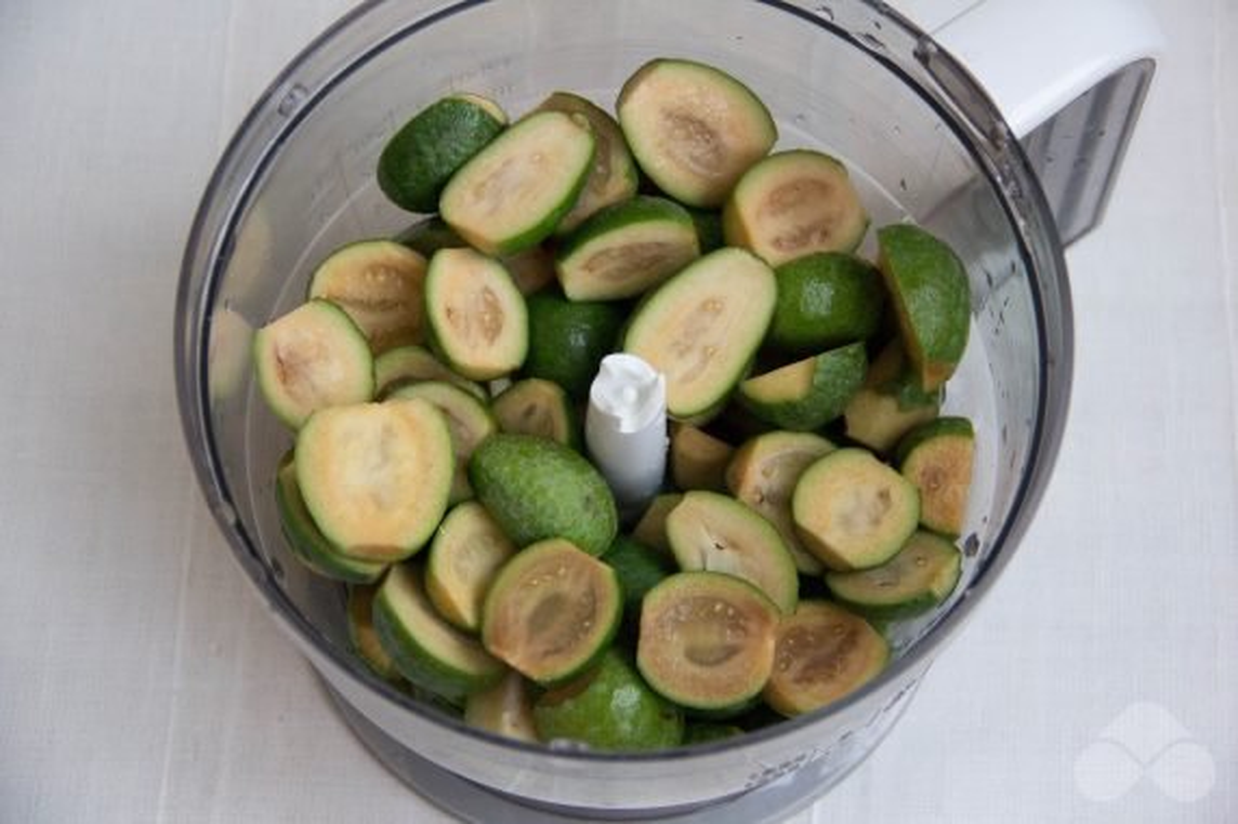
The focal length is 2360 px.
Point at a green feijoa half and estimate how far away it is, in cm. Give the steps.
Position in the image: (704, 329)
Edge pixels: (667, 409), (745, 251)
Apparent size = √((745 − 667)² + (409 − 251)²) = 176 px
Physical size ≈ 4.0 cm
Depth = focal length × physical size / apparent size = 2360 × 4.0 / 176 = 53.6 cm
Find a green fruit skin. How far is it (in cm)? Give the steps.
Position in the image: (927, 299)
Edge pixels: (905, 223), (949, 377)
Apparent size = √((949 − 905)² + (377 − 223)²) = 160 px
Physical size ≈ 3.7 cm
Depth = focal length × physical size / apparent size = 2360 × 3.7 / 160 = 54.6 cm
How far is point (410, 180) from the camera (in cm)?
56.2
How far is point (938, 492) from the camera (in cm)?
55.1
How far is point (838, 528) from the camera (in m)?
0.536
